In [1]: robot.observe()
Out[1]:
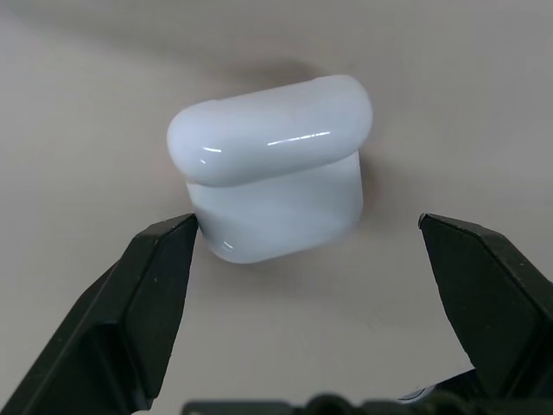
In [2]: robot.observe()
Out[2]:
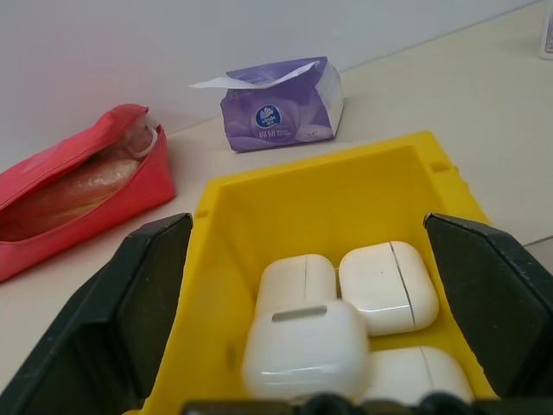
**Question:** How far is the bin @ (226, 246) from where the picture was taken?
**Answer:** 0.176 metres

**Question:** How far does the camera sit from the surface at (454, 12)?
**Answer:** 0.492 metres

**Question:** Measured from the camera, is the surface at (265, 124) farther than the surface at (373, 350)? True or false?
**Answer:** true

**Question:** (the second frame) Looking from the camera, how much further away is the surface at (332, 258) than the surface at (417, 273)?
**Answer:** 0.042 metres

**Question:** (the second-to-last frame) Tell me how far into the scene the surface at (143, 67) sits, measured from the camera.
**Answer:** 0.087 metres

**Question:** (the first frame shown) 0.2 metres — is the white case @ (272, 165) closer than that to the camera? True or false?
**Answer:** true

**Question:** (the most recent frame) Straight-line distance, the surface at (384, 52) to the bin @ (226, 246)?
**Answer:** 0.459 metres

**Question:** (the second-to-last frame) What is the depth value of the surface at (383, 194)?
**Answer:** 0.108 metres

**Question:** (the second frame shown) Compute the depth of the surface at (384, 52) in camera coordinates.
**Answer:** 0.507 metres

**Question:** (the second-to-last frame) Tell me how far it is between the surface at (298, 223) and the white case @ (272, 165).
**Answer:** 0.020 metres

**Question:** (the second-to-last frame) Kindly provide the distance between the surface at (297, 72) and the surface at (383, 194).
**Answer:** 0.046 metres

